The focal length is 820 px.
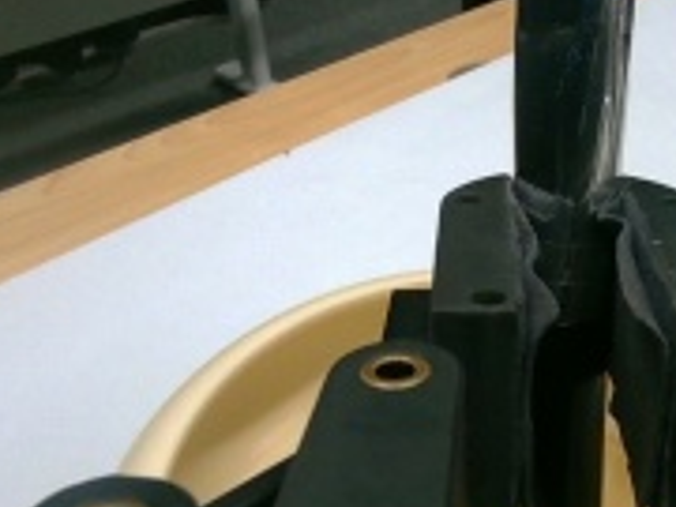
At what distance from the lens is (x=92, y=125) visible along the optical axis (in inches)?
78.11

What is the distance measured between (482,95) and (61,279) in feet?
0.704

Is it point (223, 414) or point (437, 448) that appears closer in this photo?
point (437, 448)

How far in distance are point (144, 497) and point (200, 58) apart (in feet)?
7.468

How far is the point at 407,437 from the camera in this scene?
67mm

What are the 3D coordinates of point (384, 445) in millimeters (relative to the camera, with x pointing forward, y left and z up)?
(66, -4, -16)

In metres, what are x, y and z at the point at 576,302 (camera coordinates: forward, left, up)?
(0.096, -0.029, -0.006)

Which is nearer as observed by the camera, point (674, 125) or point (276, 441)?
point (276, 441)

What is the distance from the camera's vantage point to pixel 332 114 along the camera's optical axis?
453mm

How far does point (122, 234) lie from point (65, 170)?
0.337ft

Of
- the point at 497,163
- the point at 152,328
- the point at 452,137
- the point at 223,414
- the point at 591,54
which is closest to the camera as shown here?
the point at 591,54

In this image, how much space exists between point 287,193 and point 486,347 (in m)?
0.280

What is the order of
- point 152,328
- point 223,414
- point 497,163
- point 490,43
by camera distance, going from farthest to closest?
point 490,43
point 497,163
point 152,328
point 223,414

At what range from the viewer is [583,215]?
0.318ft

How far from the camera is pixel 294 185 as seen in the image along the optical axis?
360 mm

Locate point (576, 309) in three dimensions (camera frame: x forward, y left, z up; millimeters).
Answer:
(96, -29, -7)

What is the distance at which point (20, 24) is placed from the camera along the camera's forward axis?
170.8 cm

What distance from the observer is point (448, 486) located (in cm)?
6.1

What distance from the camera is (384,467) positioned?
0.064m

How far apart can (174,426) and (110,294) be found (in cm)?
19.9

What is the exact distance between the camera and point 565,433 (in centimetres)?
9.6

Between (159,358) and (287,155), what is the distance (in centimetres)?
13.3

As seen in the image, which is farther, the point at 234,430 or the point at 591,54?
the point at 234,430
